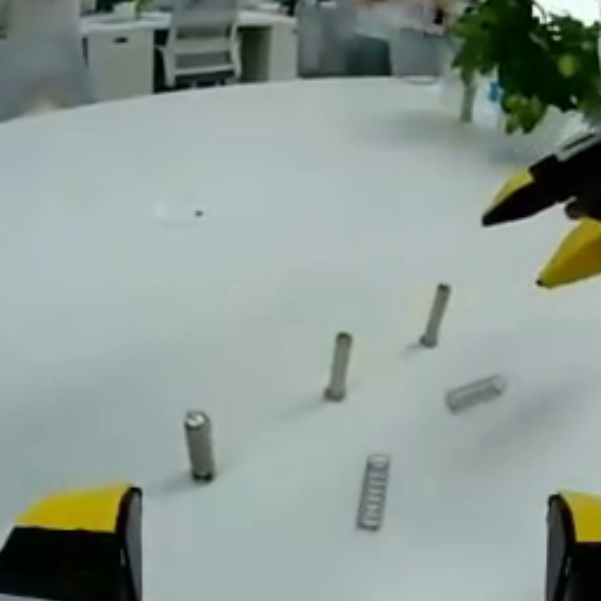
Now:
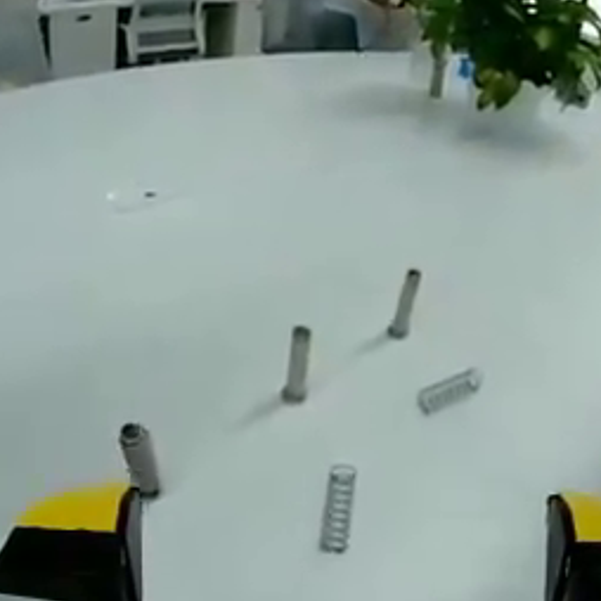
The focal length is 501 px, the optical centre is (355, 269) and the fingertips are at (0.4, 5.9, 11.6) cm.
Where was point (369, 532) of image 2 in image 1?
[400, 522]
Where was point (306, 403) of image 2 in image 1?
[345, 401]
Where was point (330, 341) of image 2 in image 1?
[367, 347]
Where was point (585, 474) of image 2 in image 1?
[596, 475]
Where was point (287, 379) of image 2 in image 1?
[329, 380]
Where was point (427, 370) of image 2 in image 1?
[455, 375]
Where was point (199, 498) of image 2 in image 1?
[245, 484]
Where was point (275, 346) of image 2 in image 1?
[317, 350]
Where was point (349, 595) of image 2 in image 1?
[381, 583]
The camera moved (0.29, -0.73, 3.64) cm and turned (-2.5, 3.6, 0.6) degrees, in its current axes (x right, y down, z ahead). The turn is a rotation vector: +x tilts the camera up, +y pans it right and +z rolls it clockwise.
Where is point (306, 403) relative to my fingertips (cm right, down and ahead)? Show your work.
Match in image 1: (345, 401)
Lens distortion: small
With the camera's turn undone = (345, 401) rotated by (2.5, -3.6, -0.6) degrees = (315, 379)
Shift in y = 379 - 403 = -24 px
Pixels from centre = 379 - 269 = 110 px
Depth = (focal length · move down - pixels from centre · move ahead) / shift = (501 · (-0.73) - 110 · 3.64) / (-24) = (-365.73 - 400.4) / (-24) = -766.13 / (-24) = 31.9 cm
Right of the camera ≈ -3.2 cm
Down from the camera ≈ 8.8 cm
Offset = (right, down, depth) - fingertips = (-3.2, 8.8, 31.9) - (0.4, 5.9, 11.6) = (-3.6, 2.9, 20.3) cm
Would closing now pinch that exact spot? no
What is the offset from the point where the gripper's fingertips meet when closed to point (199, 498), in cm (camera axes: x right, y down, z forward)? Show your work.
Match in image 1: (245, 484)
Lens distortion: too large to triangulate
Depth by eye ≈ 24.9 cm
Right of the camera ≈ -8.6 cm
Down from the camera ≈ 12.8 cm
Offset = (right, down, depth) - fingertips = (-8.6, 12.8, 24.9) - (0.4, 5.9, 11.6) = (-9.0, 6.9, 13.3) cm
Would closing now pinch that exact spot? no
